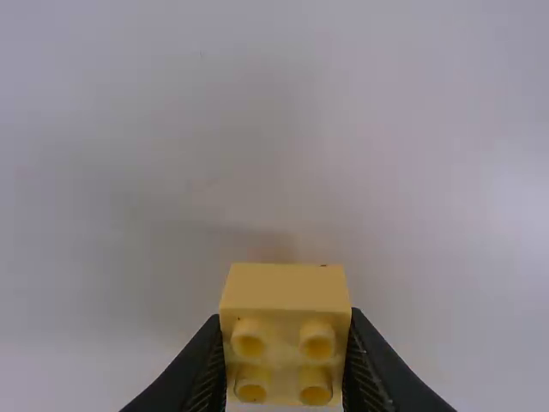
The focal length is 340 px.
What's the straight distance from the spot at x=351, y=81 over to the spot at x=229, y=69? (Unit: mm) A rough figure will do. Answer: About 35 mm apart.
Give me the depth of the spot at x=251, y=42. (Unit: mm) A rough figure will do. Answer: Somewhere near 91 mm.
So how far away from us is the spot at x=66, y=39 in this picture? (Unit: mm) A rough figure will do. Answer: 87 mm from the camera.
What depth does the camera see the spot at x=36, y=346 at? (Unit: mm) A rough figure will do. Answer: 112 mm from the camera.
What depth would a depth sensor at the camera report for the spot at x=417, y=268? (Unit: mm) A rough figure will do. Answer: Depth: 114 mm.
